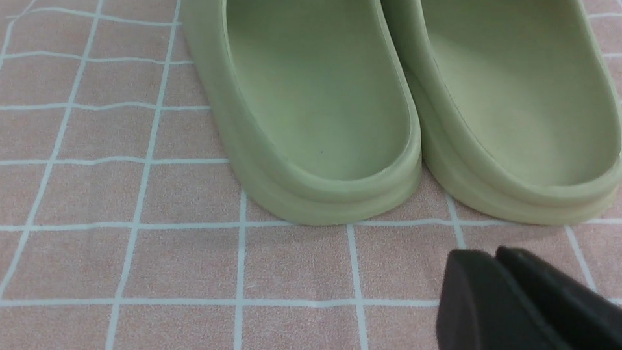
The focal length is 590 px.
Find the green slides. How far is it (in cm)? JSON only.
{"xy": [396, 73], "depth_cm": 28.2}
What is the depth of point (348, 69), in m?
0.30
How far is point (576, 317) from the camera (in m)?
0.09
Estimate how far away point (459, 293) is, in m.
0.11
